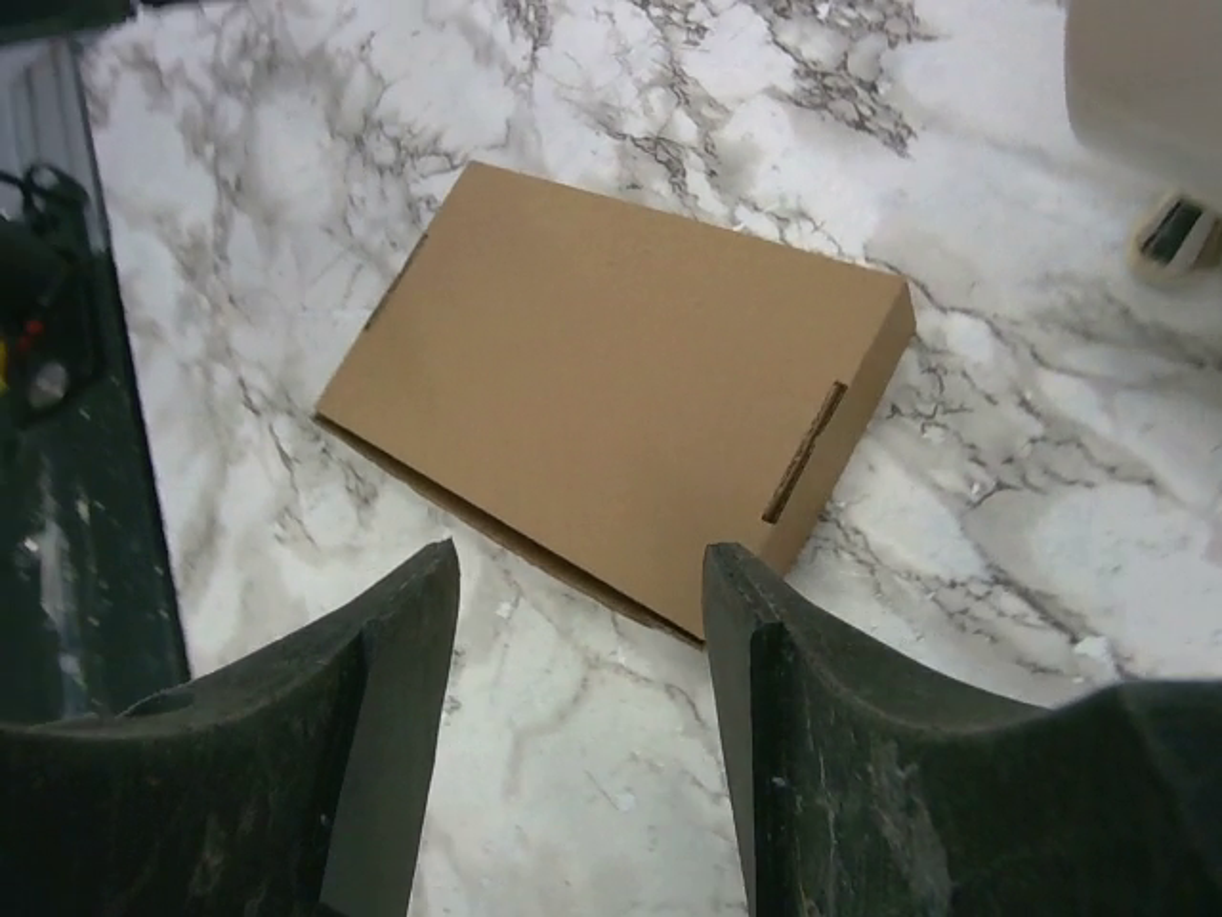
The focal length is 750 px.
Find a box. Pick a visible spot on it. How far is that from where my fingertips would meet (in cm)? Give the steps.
Where the fingertips would meet: pixel (580, 554), depth ≈ 14.9 cm
Box: pixel (621, 383), depth ≈ 26.3 cm
Ahead = object depth - fingertip depth = 26.3 - 14.9 = 11.4 cm
Right of the fingertips ≈ 0.9 cm
Down from the fingertips ≈ -4.6 cm
Straight-line distance = √(ahead² + right² + down²) = √(11.4² + 0.9² + (-4.6)²) = 12.3 cm
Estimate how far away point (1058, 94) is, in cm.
27.2
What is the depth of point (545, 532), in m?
0.26
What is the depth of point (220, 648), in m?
0.34
